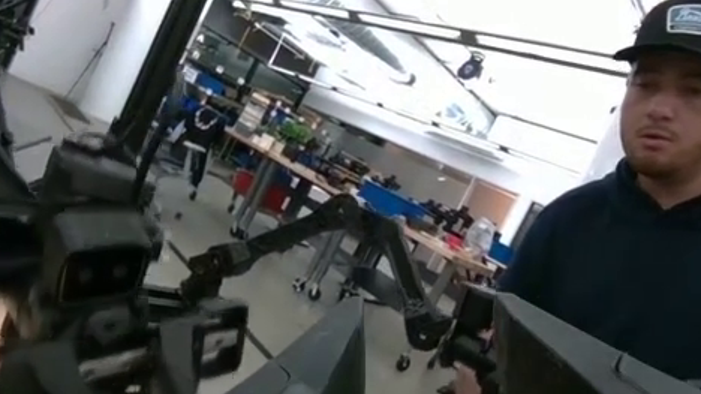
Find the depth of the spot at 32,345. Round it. About 10 inches
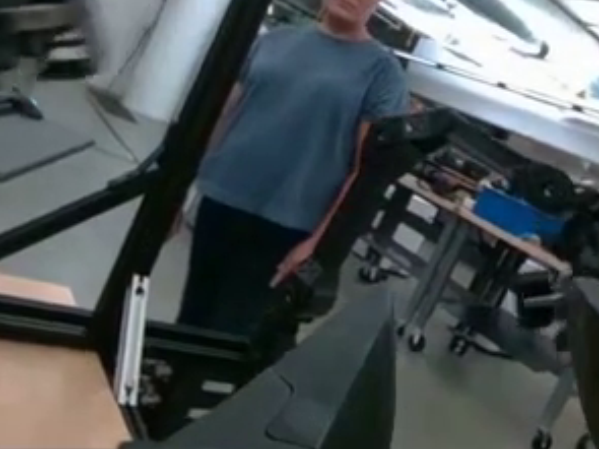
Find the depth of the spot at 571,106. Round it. About 199 inches
